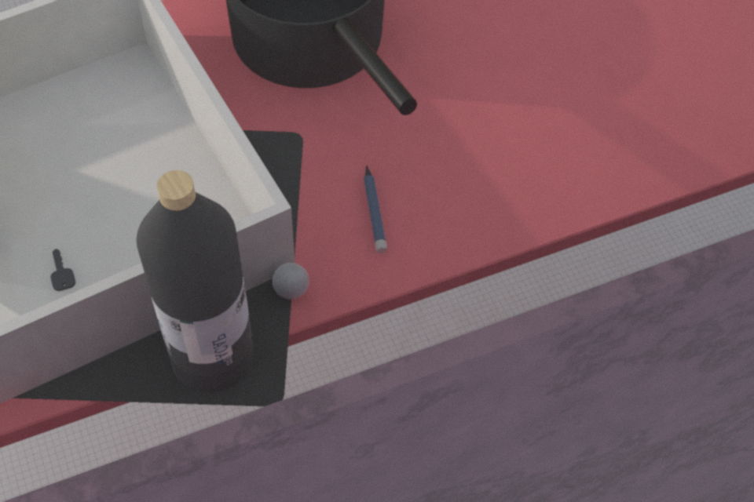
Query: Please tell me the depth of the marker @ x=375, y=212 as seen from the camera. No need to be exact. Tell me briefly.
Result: 1.3 meters, roughly.
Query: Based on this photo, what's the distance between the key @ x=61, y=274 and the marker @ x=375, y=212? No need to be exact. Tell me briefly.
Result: About 0.4 meters.
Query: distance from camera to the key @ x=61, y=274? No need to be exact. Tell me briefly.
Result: About 1.2 meters.
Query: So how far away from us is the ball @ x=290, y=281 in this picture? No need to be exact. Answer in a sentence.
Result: It's about 1.2 meters away.
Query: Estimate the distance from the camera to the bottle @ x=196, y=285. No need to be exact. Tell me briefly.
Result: Close to 1.0 meters.
